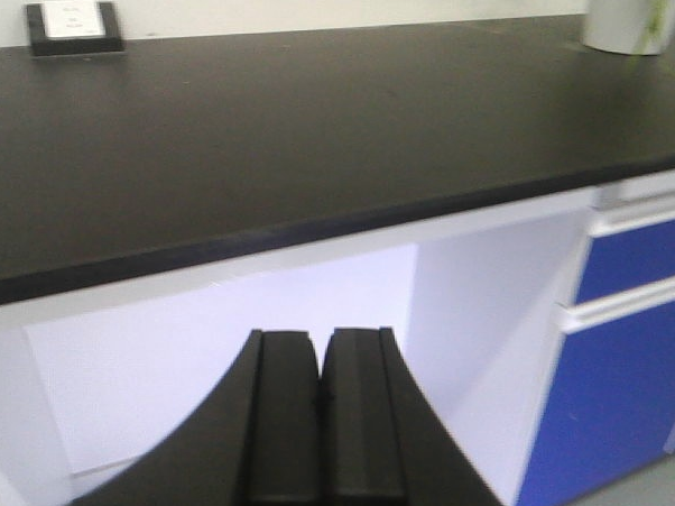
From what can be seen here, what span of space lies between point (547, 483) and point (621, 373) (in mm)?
231

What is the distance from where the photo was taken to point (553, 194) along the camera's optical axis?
588mm

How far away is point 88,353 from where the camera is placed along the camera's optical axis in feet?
2.888

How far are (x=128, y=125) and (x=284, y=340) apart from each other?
0.597 m

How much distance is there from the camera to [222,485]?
7.3cm

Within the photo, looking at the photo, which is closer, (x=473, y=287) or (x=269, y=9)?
(x=473, y=287)

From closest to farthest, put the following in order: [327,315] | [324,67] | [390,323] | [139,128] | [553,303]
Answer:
[139,128], [553,303], [324,67], [327,315], [390,323]

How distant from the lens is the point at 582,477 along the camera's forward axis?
100.1 cm

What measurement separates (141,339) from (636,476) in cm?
101.5

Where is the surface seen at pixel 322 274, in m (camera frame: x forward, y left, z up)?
(0.995, 0.028, -0.038)

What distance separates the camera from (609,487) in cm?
115.1

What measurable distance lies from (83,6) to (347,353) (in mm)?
1015

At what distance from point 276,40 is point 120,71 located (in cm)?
32.4

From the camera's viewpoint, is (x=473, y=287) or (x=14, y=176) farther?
(x=473, y=287)

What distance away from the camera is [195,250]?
440 millimetres

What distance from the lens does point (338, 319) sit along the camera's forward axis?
1075mm

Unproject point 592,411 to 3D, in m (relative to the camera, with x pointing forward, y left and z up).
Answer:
(0.894, -0.397, -0.246)

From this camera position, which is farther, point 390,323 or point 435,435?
point 390,323

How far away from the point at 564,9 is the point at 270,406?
60.32 inches

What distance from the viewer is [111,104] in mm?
694

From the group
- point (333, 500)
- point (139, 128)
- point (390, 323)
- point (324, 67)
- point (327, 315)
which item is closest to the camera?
point (333, 500)

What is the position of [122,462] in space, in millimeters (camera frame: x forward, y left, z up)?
(1048, 402, -391)

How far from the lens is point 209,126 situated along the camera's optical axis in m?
0.646
